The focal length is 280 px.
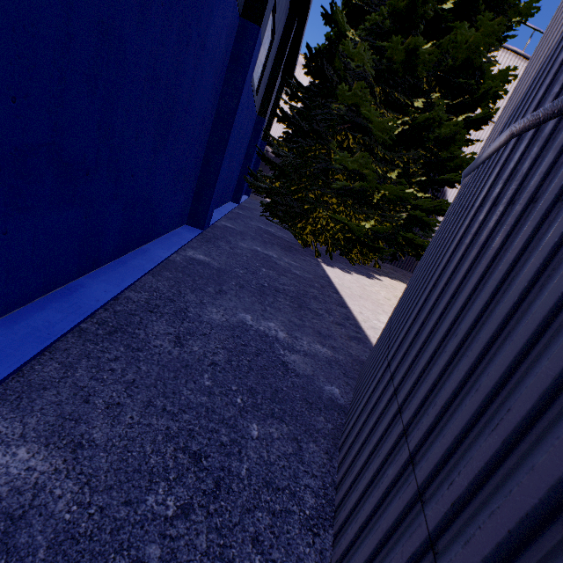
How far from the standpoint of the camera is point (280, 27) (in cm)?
1337

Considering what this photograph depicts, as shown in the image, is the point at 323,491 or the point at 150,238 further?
the point at 150,238

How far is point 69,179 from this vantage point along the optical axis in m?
2.73

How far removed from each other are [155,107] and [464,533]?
5.03 metres

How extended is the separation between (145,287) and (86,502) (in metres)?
2.81

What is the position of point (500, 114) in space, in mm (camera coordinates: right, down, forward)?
(2210, -1678, 2834)

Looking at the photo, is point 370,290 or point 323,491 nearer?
point 323,491

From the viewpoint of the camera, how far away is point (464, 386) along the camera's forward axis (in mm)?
1217

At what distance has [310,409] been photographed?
2896mm

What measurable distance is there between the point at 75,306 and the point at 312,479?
9.35 feet

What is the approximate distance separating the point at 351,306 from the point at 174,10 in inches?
233

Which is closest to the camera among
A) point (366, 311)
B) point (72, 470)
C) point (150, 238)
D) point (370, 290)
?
point (72, 470)

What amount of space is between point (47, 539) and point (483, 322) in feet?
7.63

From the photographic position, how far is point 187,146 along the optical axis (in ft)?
19.3

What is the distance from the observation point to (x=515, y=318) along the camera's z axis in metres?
1.10

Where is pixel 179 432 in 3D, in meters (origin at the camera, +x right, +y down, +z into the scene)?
(-0.78, 1.15, 2.14)

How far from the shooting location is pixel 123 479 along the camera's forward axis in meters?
1.72

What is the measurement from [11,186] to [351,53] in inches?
384

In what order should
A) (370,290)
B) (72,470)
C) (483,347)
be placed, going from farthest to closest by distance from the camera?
1. (370,290)
2. (72,470)
3. (483,347)

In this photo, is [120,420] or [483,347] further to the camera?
[120,420]

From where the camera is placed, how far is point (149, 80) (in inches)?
140

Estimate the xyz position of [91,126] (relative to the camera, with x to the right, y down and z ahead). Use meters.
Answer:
(-1.88, -1.54, 2.79)

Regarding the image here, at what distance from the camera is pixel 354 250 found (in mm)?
13469
